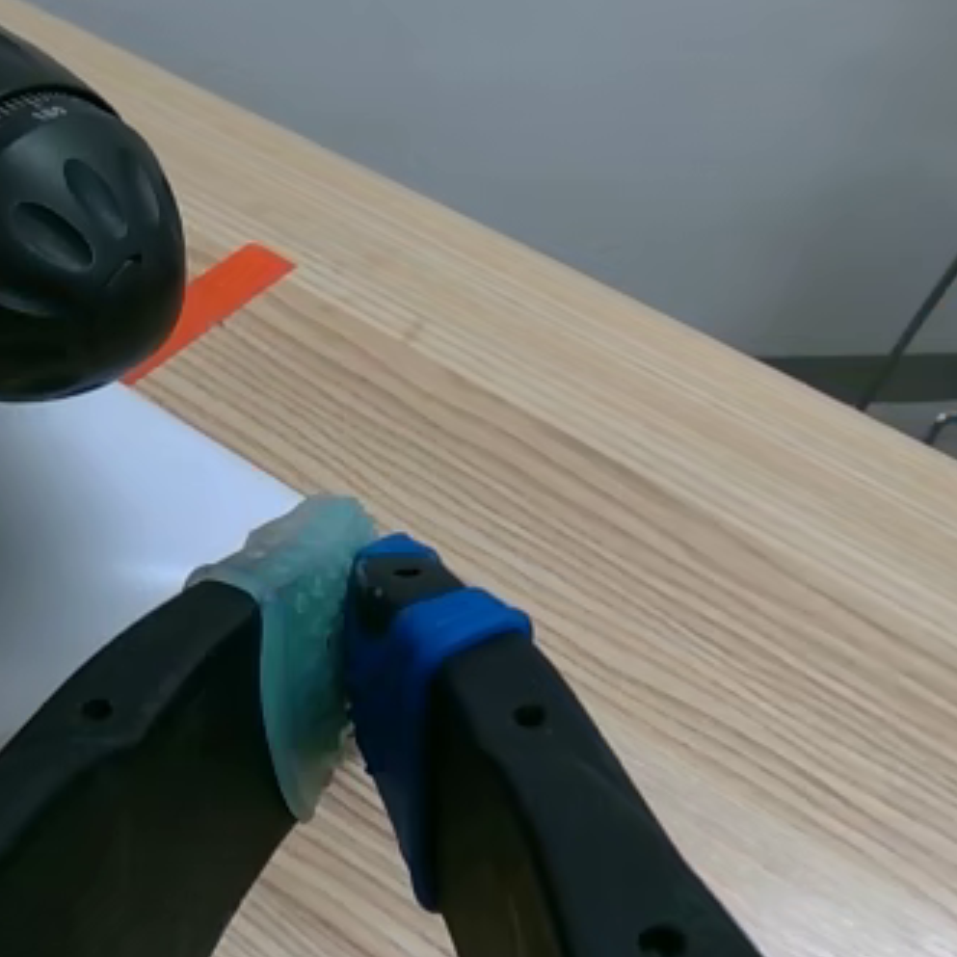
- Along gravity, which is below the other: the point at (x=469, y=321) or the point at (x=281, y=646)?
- The point at (x=469, y=321)
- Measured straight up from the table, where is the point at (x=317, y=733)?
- 13.2 cm
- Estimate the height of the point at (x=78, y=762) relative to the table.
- 16.2 cm
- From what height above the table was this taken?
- 23.8 cm
